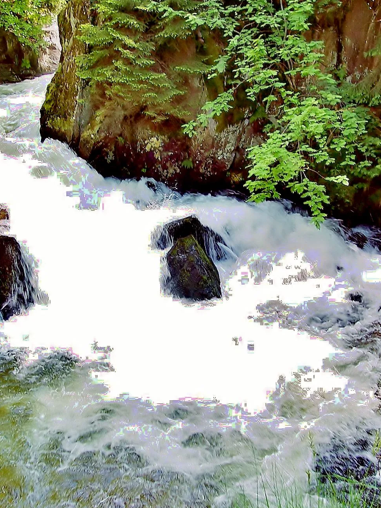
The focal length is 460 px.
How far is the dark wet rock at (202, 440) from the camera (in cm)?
441.0
